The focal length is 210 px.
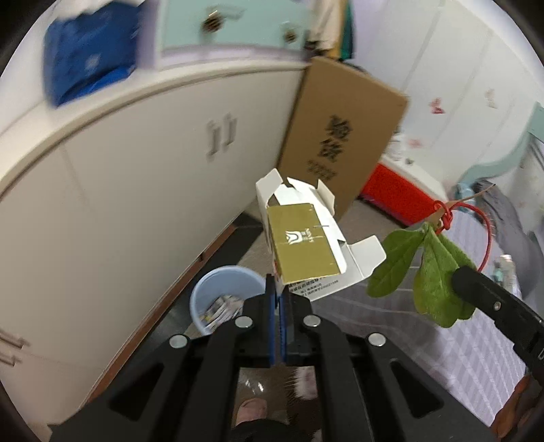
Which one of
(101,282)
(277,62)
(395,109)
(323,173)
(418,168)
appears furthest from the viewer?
(418,168)

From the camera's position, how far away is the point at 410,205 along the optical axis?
119.1 centimetres

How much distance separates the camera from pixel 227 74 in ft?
1.279

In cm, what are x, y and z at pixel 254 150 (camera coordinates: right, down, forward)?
(-7.5, -30.1, 78.5)

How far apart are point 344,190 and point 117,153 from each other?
0.975m

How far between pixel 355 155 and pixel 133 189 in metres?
0.867

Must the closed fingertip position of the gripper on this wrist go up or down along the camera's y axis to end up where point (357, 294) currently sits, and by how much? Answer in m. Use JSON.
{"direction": "down", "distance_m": 0.096}

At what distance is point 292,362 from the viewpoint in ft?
0.215

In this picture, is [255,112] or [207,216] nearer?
[255,112]

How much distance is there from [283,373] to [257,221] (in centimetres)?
75.8

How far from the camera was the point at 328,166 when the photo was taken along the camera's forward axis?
0.959 m

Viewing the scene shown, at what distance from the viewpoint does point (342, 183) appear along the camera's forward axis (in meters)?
0.990

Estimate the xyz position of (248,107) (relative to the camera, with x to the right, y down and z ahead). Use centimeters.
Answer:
(-7.8, -36.6, 56.0)

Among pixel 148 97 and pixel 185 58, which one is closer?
pixel 148 97

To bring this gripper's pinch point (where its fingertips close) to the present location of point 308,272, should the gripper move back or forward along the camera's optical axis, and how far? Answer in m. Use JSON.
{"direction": "back", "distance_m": 0.038}

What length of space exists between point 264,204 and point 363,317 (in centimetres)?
32.2

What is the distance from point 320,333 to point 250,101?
0.643 m

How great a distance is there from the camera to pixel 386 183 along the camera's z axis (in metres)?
1.200

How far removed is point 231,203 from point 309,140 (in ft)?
1.526

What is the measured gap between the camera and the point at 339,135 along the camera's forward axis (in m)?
0.829

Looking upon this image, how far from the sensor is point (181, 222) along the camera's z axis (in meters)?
0.588

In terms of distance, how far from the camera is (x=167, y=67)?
0.330 m

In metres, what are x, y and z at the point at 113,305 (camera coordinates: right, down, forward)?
(-0.441, 0.216, 0.418)

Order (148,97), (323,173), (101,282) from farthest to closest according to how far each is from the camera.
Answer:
(323,173) → (101,282) → (148,97)

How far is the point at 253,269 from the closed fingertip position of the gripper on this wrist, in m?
0.833

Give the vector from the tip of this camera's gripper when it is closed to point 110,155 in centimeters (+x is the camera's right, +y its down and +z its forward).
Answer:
(-27.3, -15.4, 12.5)
